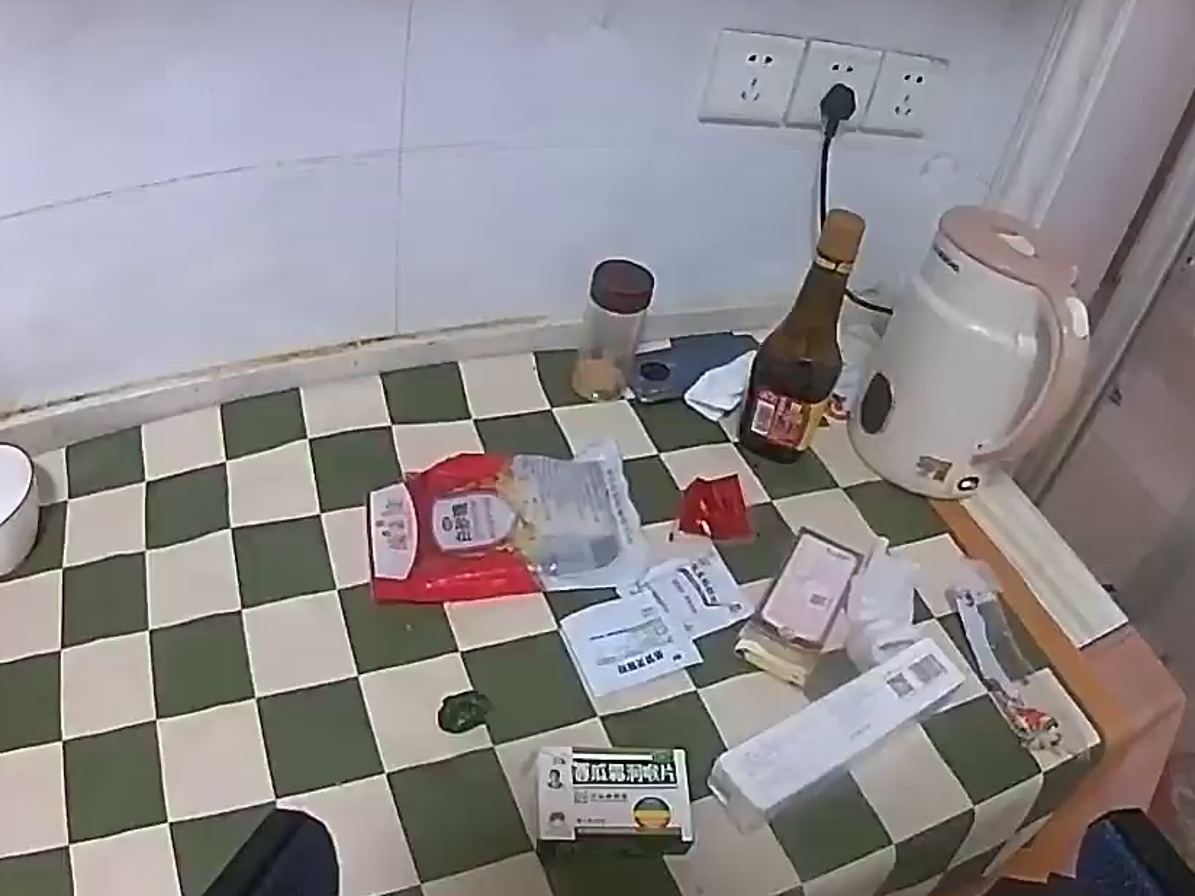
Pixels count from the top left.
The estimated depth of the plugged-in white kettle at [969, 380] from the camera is 68.9 cm.
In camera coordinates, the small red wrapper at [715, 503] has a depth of 68.3 cm.
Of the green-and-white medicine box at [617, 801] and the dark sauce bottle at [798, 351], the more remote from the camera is the dark sauce bottle.
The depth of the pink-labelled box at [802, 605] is 62.8 cm.
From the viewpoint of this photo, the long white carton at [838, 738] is 54.3 cm away.
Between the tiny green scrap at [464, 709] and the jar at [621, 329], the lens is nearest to the tiny green scrap.
